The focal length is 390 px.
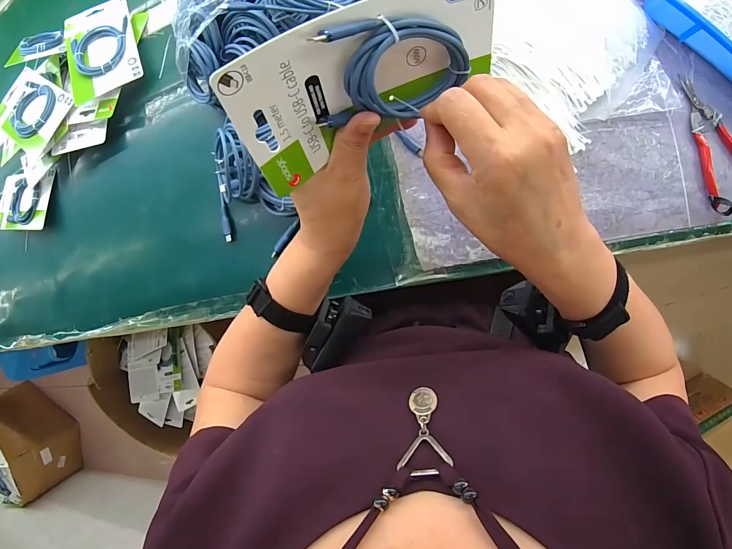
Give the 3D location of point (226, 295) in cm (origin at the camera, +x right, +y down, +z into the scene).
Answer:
(-16.1, 2.3, 42.4)

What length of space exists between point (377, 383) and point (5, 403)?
2.061 meters

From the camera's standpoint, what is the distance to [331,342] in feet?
1.078

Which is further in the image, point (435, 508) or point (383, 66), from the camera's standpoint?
point (383, 66)

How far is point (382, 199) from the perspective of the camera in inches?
15.07

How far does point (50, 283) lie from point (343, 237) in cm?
53.3

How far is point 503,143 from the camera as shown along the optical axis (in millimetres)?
169

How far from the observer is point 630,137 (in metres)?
0.328

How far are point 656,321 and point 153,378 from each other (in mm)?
1071

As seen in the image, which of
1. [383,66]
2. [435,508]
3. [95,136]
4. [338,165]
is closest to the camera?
[435,508]

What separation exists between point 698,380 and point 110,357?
191.1cm

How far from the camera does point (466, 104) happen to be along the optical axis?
0.175m

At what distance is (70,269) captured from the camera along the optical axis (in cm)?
45.7

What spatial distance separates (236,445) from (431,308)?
0.248 meters

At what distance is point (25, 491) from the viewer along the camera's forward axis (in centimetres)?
97.2

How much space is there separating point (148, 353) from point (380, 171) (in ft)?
2.768

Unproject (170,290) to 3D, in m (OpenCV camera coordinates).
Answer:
(-0.243, 0.017, 0.434)

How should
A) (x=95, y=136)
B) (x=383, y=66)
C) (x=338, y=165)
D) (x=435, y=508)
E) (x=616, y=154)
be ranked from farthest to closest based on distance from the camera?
1. (x=95, y=136)
2. (x=616, y=154)
3. (x=338, y=165)
4. (x=383, y=66)
5. (x=435, y=508)

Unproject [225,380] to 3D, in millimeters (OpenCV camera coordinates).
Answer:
(-134, 99, 338)

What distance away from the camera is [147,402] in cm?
90.3

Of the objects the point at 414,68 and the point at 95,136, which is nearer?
the point at 414,68

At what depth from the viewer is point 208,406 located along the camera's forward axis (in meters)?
0.322
